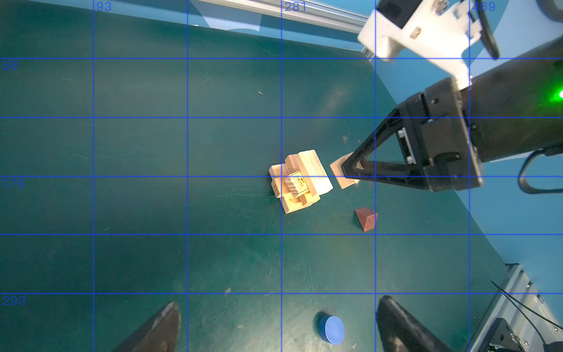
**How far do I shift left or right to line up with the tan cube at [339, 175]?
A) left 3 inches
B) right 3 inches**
B)

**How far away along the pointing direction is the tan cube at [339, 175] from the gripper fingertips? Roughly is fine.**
6 inches.

